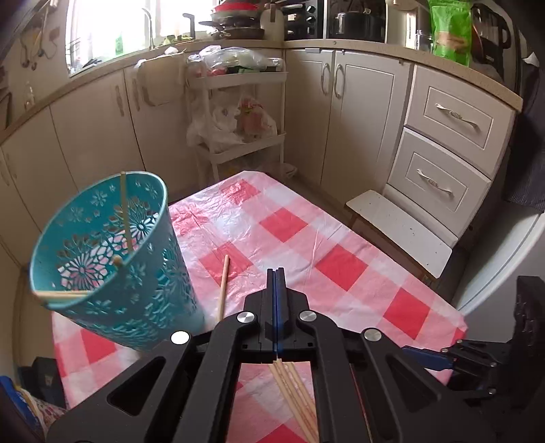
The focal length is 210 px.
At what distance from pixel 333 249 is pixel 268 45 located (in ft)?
3.298

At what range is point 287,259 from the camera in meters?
0.283

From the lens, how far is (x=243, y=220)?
336mm

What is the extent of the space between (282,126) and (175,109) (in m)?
0.483

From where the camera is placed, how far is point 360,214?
23.51 inches

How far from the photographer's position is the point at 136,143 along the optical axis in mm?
741

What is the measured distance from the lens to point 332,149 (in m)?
0.844

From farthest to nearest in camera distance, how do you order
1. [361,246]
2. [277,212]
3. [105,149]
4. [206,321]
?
1. [105,149]
2. [277,212]
3. [361,246]
4. [206,321]

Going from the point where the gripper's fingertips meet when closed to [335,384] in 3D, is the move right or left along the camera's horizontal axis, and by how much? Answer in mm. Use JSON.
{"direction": "right", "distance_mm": 18}

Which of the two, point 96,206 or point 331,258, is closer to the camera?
point 96,206

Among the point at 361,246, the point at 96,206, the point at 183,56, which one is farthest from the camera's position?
the point at 183,56

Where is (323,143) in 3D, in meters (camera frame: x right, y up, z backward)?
(0.232, 0.347, -0.875)

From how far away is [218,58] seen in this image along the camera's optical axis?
52.4 cm

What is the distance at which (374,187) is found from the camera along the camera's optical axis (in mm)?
727

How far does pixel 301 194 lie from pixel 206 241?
2.657 feet

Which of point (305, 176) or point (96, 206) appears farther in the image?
point (305, 176)

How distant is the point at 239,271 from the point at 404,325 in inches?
8.89

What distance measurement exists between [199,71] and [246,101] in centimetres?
32.3

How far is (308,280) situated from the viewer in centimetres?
25.9

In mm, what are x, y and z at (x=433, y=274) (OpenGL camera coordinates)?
(442, -143, -431)

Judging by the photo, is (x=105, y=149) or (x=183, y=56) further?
(x=105, y=149)

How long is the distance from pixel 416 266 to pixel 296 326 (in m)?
0.563

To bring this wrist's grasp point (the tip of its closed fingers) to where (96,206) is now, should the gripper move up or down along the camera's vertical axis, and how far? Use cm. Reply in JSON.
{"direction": "up", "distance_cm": 4.8}

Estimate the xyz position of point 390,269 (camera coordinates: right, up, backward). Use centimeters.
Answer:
(17.0, -6.8, -26.0)

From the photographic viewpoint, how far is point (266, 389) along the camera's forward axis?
160 mm

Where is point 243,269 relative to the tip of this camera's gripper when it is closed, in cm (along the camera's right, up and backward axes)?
(-3.7, -2.9, -14.0)

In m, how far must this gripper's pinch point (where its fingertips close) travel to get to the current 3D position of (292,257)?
0.158
